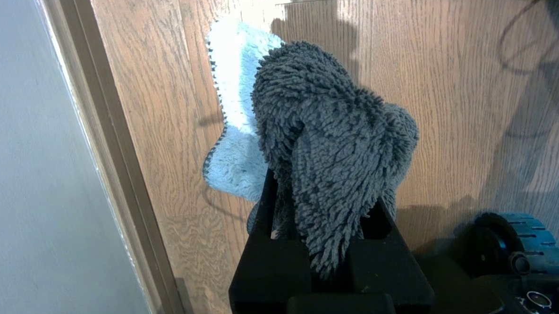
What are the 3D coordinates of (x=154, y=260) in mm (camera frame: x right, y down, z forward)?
(-240, 201, 596)

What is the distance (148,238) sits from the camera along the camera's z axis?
58.0cm

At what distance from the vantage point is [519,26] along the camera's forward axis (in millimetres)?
423

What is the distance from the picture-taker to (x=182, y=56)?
0.473 m

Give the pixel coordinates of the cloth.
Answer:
[330, 142]

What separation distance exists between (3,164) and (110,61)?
0.216 m

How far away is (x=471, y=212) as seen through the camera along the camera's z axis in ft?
1.806

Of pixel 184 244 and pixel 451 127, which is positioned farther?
pixel 184 244

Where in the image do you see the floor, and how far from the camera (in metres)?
(458,104), 0.474 metres

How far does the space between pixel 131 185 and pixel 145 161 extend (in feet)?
0.158

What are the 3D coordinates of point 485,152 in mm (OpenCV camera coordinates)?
(347, -8, 503)

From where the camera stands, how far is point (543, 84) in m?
0.452

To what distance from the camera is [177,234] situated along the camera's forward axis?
2.022ft

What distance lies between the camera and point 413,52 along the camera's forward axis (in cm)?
44.7

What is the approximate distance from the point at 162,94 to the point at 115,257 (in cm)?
28.1

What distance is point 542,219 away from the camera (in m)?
0.548

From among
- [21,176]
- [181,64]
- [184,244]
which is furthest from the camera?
[184,244]

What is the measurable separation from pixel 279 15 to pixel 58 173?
368mm

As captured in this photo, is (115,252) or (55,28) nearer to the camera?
(55,28)
